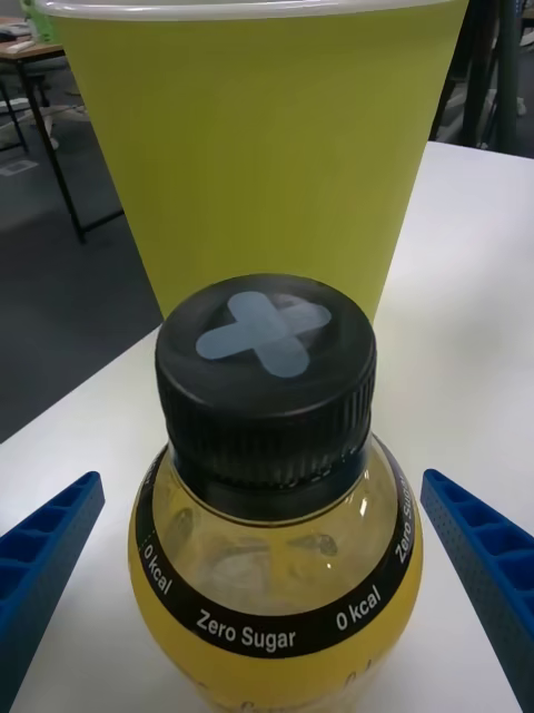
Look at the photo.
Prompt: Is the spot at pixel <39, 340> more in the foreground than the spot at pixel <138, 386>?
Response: No

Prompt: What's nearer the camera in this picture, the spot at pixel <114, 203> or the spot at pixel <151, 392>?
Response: The spot at pixel <151, 392>

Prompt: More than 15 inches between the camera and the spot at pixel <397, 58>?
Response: No

